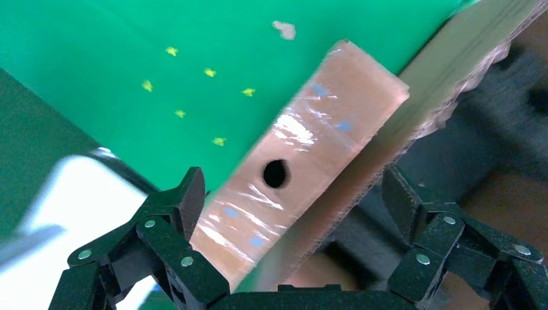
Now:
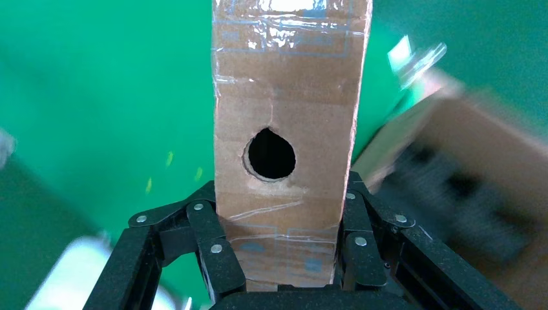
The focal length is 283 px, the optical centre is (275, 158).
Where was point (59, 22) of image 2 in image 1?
out of view
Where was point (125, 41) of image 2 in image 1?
out of view
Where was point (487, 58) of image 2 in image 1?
out of view
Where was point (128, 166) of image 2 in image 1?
[135, 45]
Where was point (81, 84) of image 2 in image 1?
out of view
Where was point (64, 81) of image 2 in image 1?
out of view
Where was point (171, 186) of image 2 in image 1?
[189, 78]
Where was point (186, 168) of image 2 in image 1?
[210, 57]
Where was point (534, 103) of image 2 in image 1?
out of view
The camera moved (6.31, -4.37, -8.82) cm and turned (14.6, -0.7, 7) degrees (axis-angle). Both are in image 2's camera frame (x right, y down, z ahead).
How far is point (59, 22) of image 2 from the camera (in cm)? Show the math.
In image 1: out of view, so can't triangulate
Depth by eye ≈ 52.2 cm
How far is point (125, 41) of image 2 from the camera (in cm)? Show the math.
In image 1: out of view, so can't triangulate
Depth by eye ≈ 50.8 cm
